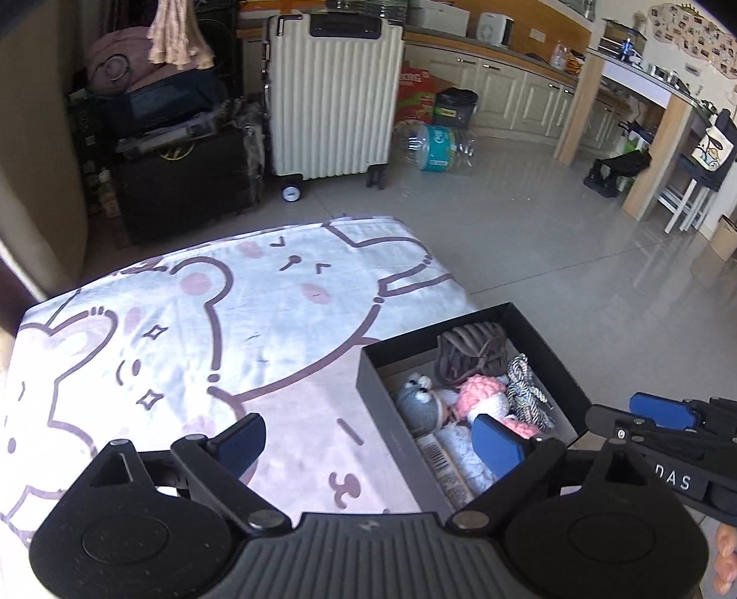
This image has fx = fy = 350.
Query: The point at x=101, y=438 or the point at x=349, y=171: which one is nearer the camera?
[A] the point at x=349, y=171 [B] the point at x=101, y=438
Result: B
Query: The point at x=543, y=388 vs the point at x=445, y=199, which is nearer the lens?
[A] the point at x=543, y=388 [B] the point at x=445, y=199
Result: A
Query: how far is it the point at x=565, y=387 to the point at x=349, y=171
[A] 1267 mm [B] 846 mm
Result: B
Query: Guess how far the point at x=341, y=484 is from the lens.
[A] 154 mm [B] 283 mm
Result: B
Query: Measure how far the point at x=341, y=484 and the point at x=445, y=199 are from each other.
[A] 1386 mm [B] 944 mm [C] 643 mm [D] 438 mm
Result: B
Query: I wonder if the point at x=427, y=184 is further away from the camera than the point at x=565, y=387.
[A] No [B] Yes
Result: B
